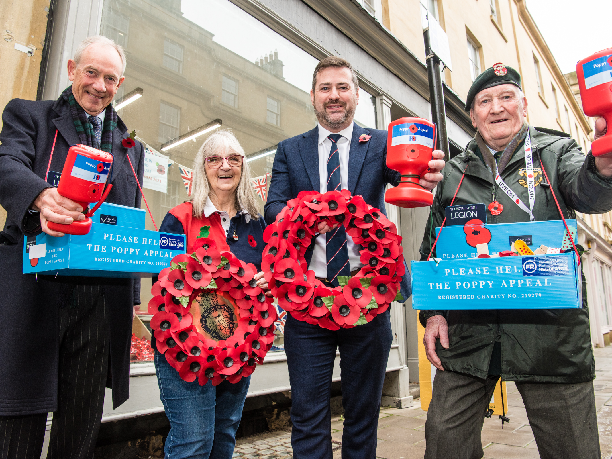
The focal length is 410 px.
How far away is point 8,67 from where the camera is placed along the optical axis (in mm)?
2818

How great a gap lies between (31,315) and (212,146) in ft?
3.93

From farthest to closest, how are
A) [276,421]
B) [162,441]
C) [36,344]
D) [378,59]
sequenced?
[378,59] > [276,421] > [162,441] > [36,344]

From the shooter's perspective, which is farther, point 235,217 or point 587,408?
point 235,217

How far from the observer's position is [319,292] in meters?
1.68

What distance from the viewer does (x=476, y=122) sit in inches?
85.0

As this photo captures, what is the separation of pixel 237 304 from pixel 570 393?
144cm

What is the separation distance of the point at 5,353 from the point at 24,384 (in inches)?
5.6

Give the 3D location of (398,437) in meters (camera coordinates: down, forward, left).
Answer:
(1.96, 3.82, -0.87)

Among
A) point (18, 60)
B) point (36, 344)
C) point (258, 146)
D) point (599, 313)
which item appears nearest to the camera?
point (36, 344)

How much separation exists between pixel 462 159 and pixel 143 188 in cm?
287

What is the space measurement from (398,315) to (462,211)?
4075mm

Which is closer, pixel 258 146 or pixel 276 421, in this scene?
pixel 276 421

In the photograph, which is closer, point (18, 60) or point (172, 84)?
point (18, 60)

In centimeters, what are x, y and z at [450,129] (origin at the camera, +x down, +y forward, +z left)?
(-205, 826, -295)

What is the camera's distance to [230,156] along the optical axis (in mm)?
2288

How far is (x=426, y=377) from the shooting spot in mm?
3882

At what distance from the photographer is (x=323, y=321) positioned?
169 cm

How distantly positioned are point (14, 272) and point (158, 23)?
341cm

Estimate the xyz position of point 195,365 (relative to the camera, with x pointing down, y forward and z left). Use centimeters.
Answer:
(58, 175, 47)

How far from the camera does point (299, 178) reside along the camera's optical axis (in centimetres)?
209

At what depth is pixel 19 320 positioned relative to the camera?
1603mm

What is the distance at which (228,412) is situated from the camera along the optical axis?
201cm
